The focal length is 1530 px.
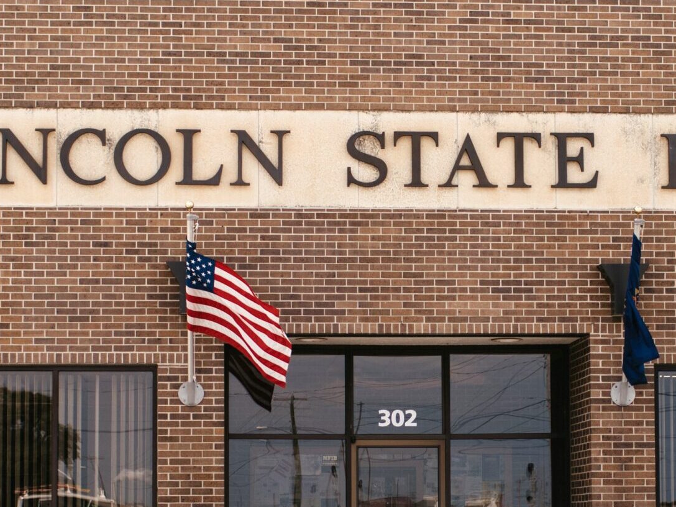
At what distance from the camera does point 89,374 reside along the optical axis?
15.0 m

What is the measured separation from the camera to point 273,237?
15103 mm

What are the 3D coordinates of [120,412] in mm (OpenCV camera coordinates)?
(-2124, 1556, 15000)

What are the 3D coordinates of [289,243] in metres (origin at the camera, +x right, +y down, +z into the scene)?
(-0.47, -0.10, 15.10)

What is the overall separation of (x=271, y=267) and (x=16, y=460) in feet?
10.2

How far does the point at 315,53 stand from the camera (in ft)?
50.3

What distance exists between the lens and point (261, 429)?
52.0 feet

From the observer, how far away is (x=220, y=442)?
14.8m

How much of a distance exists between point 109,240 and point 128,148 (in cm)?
93

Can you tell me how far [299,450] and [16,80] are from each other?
15.4 feet

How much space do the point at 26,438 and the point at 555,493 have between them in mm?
5515

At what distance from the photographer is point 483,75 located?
15.4m

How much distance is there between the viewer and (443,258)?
1511cm

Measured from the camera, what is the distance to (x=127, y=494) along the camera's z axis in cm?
1493

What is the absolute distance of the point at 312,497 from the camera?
15841 millimetres

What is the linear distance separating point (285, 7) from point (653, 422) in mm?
5509

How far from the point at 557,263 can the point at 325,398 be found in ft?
9.26

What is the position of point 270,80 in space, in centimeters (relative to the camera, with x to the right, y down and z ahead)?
(-67, -171, 1530)
